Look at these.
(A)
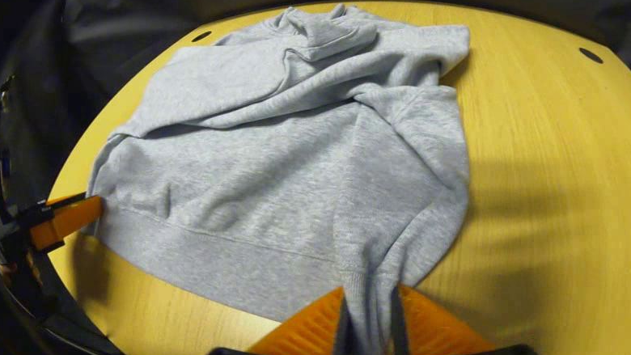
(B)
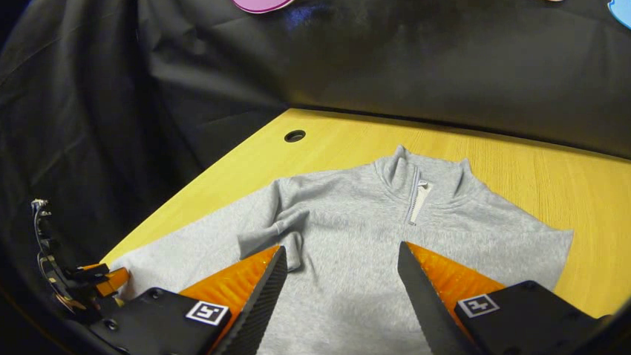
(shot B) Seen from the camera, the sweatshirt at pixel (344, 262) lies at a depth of 0.28m.
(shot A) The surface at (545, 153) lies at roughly 0.15m from the camera.
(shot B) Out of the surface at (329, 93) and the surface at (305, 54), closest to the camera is the surface at (305, 54).
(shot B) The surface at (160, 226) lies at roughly 0.41m from the camera.
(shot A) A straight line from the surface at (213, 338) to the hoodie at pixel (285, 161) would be 0.15m long.
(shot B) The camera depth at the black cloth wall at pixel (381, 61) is 0.41m.
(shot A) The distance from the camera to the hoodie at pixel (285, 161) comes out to 0.19m.
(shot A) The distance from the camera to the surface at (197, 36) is 0.53m.
